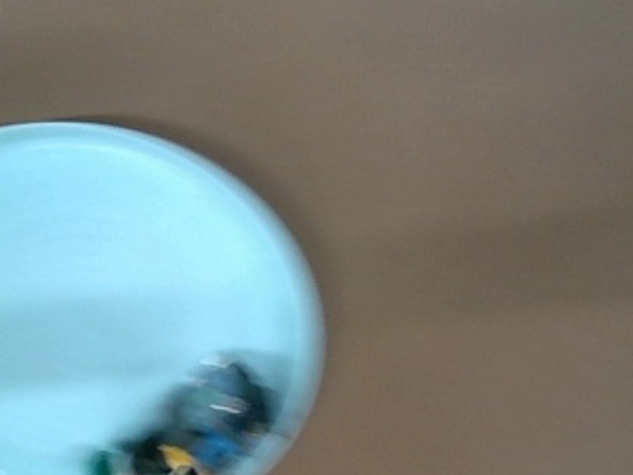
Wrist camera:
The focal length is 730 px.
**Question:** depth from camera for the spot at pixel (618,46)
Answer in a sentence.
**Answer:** The estimated depth of the spot at pixel (618,46) from the camera is 29.9 centimeters.

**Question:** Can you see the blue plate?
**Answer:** yes

